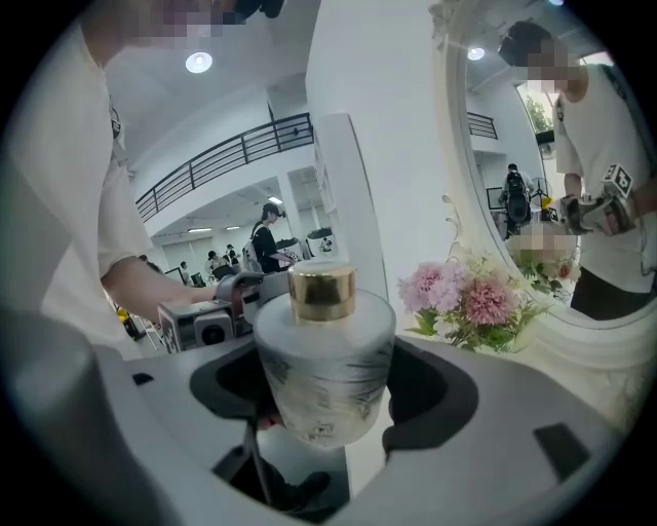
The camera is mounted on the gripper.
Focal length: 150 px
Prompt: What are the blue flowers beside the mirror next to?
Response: The flowers are pink rather than blue, and they are next to the mirror's white frame.

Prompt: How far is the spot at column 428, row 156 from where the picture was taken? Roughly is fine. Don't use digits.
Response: Thirteen inches.

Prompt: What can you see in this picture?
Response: Your gripper is holding a frosted bottle with a shiny gold cap in a bright white room, with pink flowers and an ornate white-framed mirror on the right, a person in a white shirt on the left, and more people and a balcony railing in the background.

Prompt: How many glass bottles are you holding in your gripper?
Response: You are holding one bottle.

